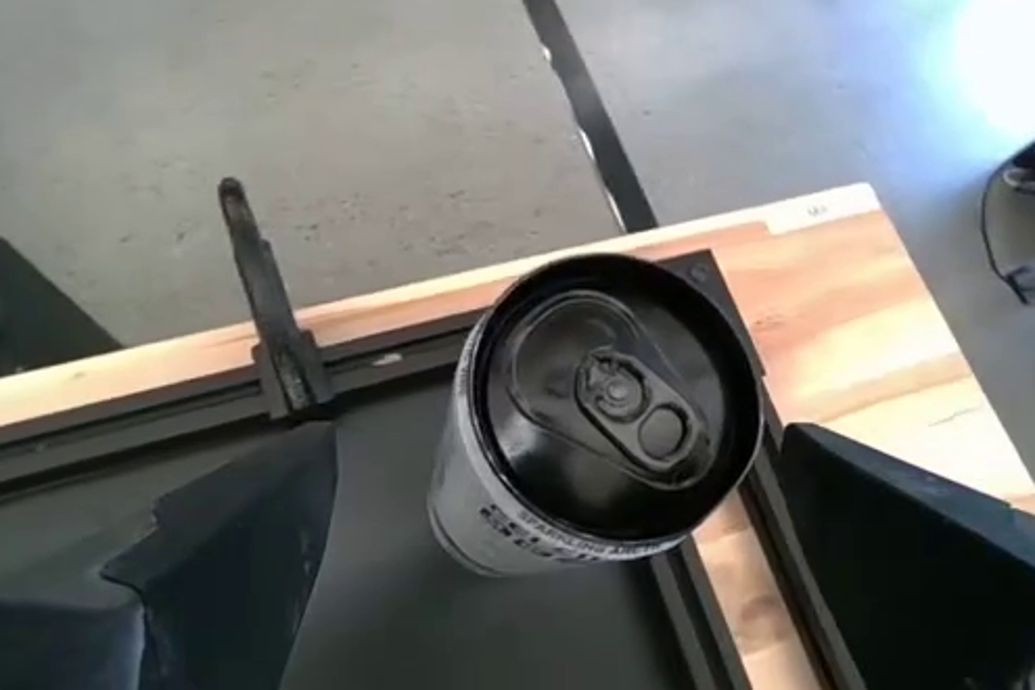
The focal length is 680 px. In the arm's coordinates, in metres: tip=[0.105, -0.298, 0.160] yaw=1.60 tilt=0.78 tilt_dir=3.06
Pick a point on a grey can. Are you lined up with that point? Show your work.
Grey can: at (601, 423)
Spot straight below the gripper: (547, 465)
Offset right in the picture ≈ 0.009 m
Offset up in the picture ≈ 0.008 m
Picture right, in the arm's axes = (cos(yaw), sin(yaw)) = (cos(1.60), sin(1.60)) = (-0.029, 1.000)
Picture up, in the arm's axes = (-sin(yaw), cos(yaw)) = (-1.000, -0.029)
Move = offset right * picture right + offset up * picture up = 0.009 * (-0.029, 1.000) + 0.008 * (-1.000, -0.029) = (-0.008, 0.009) m
Target = tip + move = (0.105, -0.298) + (-0.008, 0.009) = (0.097, -0.289) m
Distance to move = sqrt((-0.008)^2 + 0.009^2) = 0.012 m
Lined up (within 0.02 m)? 0.012 < 0.02, so yes
